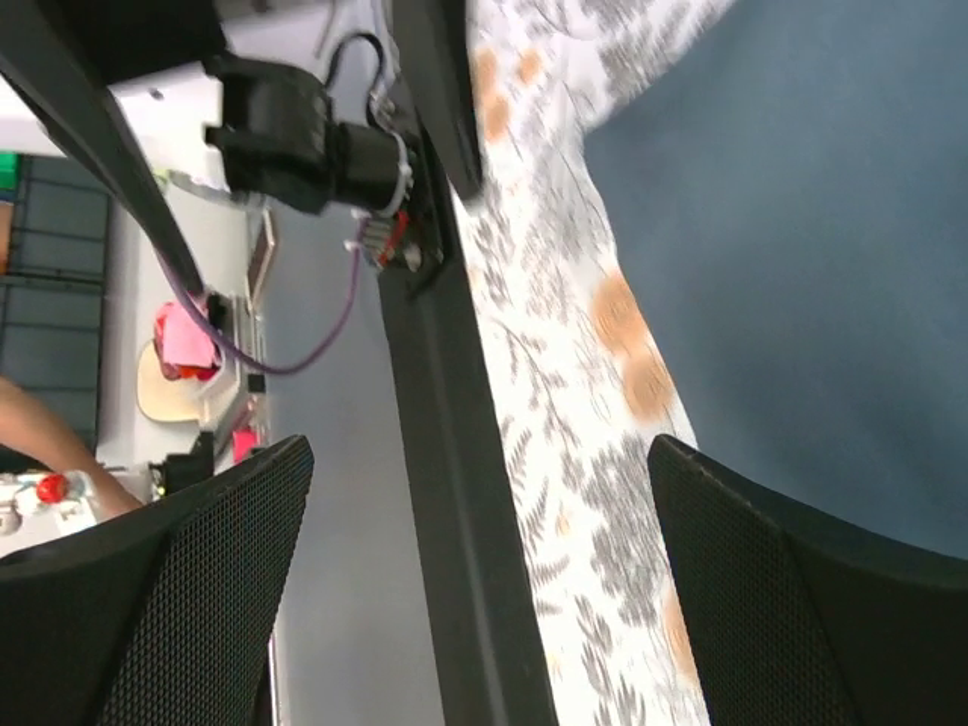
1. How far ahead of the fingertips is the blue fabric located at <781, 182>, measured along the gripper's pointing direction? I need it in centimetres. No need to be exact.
11 cm forward.
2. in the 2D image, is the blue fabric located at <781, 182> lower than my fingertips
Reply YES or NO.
NO.
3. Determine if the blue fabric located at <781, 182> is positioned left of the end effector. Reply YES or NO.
NO
